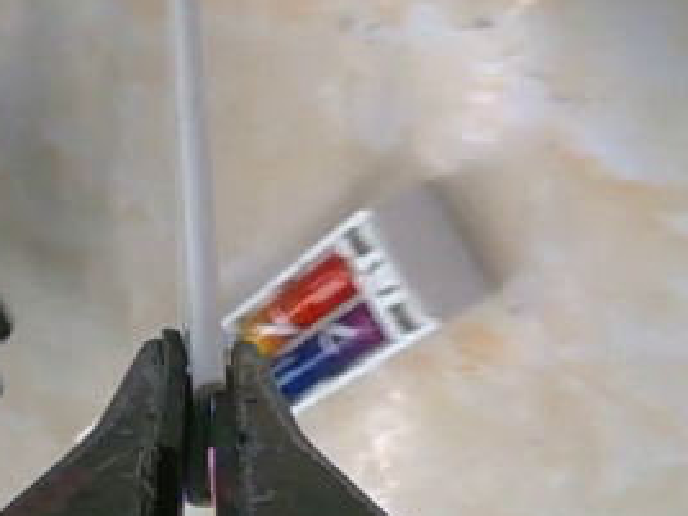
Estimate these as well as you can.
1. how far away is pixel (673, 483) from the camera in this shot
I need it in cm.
roughly 23.0 cm
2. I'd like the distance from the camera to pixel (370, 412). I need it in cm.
roughly 28.1 cm
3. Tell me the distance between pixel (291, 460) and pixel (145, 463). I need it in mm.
roughly 13 mm
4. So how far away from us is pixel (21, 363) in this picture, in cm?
roughly 38.8 cm
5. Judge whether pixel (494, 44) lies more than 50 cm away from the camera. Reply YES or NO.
NO
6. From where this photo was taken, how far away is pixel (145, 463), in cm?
roughly 9.9 cm
